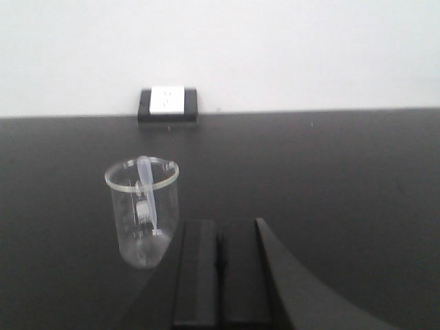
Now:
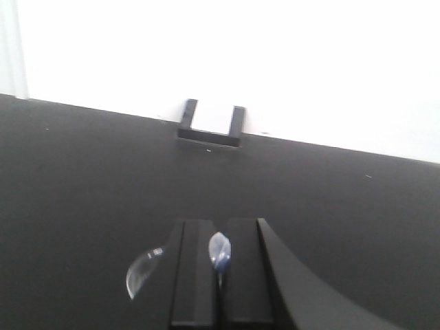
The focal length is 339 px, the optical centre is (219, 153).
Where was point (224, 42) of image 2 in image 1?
[165, 30]
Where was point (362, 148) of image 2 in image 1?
[304, 106]
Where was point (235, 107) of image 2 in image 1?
[185, 88]
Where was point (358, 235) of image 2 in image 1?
[305, 159]
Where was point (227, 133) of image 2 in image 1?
[183, 111]
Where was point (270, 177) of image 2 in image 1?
[226, 136]
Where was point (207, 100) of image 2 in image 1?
[159, 86]
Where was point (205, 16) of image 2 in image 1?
[143, 10]
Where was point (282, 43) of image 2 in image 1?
[216, 23]
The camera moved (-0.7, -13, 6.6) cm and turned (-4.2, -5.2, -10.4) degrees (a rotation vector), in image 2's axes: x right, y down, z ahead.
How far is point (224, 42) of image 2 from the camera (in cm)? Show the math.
In image 1: (165, 30)
Lens distortion: small
Without the rotation = (165, 30) rotated by (4.2, 5.2, 10.4) degrees = (221, -3)
Shift in y = -3 - 42 = -45 px
Pixels from centre = -3 - 153 = -156 px
Depth = (focal length * move down - pixels from centre * move ahead) / shift = (339 * (-13) - (-156) * 6.6) / (-45) = (-4407 - (-1029.6)) / (-45) = -3377.4 / (-45) = 75.1 cm
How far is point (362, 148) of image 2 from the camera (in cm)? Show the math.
In image 1: (304, 106)
Lens distortion: small
Without the rotation = (304, 106) rotated by (4.2, 5.2, 10.4) degrees = (348, 98)
Shift in y = 98 - 148 = -50 px
Pixels from centre = 98 - 153 = -55 px
Depth = (focal length * move down - pixels from centre * move ahead) / shift = (339 * (-13) - (-55) * 6.6) / (-50) = (-4407 - (-363)) / (-50) = -4044 / (-50) = 80.9 cm
